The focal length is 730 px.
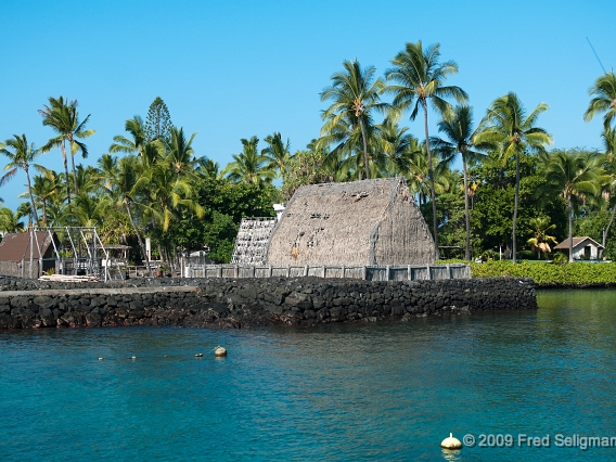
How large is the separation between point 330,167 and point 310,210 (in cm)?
1537

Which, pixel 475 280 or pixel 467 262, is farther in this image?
pixel 467 262

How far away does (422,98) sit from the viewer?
41.2 meters

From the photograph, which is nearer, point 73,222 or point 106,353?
point 106,353

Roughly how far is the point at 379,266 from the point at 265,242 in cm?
1015

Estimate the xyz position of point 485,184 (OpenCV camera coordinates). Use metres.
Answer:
(13.40, -3.48, 55.07)

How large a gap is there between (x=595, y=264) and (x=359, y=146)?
15913 mm

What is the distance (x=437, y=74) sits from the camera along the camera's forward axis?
41.3 meters

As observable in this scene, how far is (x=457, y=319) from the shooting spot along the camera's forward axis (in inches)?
1060

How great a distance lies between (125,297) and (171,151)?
83.6 feet

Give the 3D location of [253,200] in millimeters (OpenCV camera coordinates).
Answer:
(-3563, -2011, 47485)

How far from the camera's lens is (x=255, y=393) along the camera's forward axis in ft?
48.6

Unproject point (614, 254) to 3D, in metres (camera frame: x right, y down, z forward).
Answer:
(23.98, 1.82, 56.99)

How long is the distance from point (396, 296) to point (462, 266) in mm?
5029

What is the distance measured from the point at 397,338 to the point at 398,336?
49 cm

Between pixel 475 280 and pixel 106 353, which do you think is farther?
pixel 475 280

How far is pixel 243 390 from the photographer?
15014 millimetres

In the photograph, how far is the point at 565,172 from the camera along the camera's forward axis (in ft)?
157

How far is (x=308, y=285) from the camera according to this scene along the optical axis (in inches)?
993

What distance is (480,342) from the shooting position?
2110 centimetres

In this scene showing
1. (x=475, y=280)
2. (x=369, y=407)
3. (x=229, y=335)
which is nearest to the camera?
(x=369, y=407)

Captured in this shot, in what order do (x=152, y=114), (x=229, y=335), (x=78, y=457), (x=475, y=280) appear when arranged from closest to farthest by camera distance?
(x=78, y=457) < (x=229, y=335) < (x=475, y=280) < (x=152, y=114)

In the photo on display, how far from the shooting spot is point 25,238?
4761 centimetres
